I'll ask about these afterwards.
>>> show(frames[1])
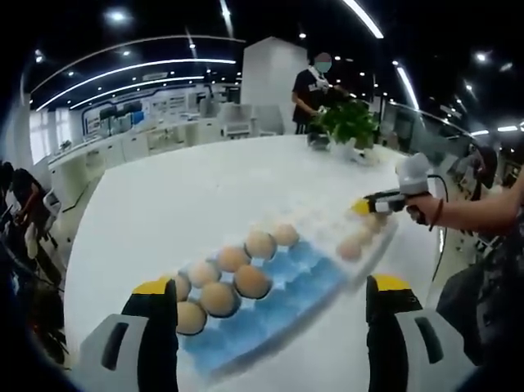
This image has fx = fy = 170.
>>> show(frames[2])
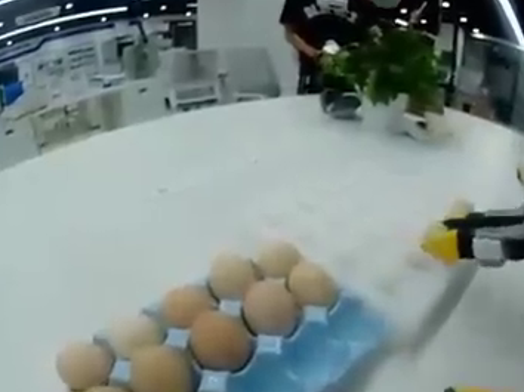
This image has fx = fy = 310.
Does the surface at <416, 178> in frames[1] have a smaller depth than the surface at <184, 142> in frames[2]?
Yes.
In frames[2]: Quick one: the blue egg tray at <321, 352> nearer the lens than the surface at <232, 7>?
Yes.
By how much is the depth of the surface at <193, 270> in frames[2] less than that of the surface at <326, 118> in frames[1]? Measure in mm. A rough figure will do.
485
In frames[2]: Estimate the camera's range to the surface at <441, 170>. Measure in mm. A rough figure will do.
635
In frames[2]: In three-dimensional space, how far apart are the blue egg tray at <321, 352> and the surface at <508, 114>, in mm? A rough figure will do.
6030
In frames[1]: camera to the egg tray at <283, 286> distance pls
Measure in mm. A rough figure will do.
201
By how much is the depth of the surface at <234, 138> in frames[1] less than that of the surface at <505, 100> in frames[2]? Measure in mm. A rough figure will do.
1367
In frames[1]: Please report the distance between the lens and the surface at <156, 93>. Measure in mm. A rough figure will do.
4273
